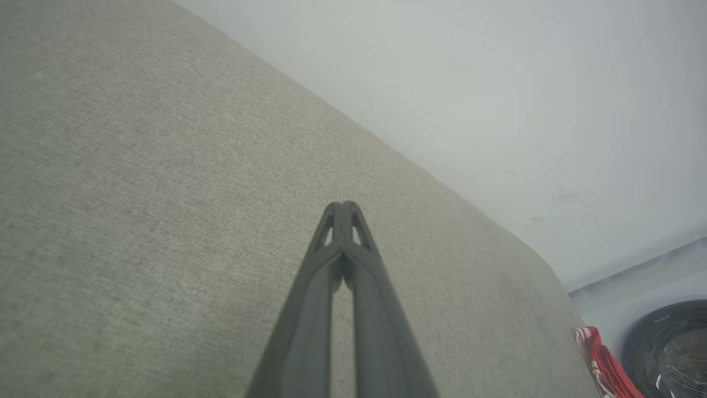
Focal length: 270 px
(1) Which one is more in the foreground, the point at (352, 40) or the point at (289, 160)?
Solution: the point at (289, 160)
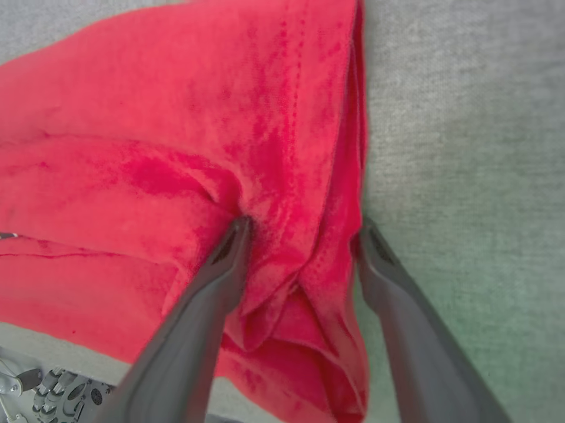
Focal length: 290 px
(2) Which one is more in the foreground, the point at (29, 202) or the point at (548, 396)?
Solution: the point at (548, 396)
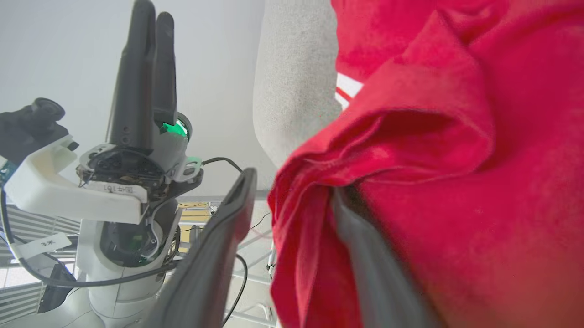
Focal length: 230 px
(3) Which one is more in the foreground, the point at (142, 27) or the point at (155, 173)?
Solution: the point at (142, 27)
